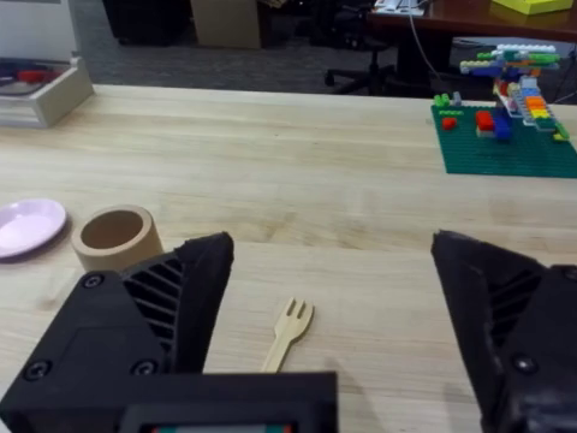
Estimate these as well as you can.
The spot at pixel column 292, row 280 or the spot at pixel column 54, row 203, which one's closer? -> The spot at pixel column 292, row 280.
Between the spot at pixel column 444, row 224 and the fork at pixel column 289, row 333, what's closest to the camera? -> The fork at pixel column 289, row 333.
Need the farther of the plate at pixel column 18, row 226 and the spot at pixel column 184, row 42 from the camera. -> The spot at pixel column 184, row 42.
